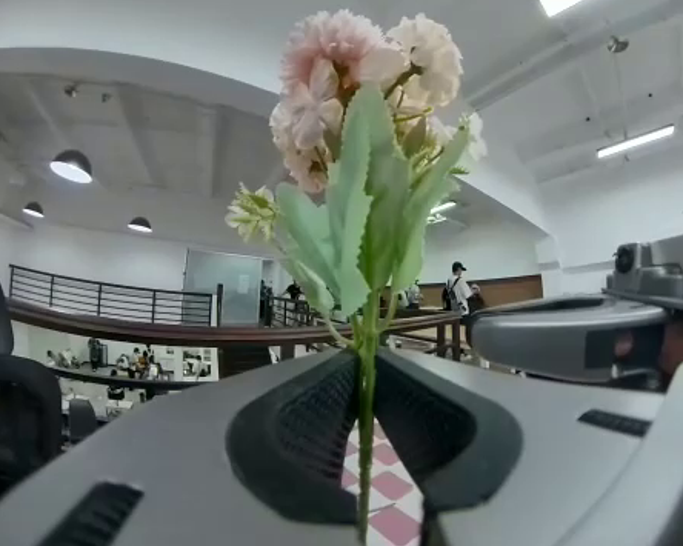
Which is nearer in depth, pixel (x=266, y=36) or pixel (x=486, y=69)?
pixel (x=266, y=36)
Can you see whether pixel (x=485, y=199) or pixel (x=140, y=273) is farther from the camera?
pixel (x=140, y=273)
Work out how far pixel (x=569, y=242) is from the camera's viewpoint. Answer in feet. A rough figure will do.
11 feet
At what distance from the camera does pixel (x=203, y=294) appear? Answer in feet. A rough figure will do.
17 feet
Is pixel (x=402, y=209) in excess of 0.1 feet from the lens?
yep
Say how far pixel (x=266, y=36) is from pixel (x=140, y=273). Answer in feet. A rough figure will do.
20 feet
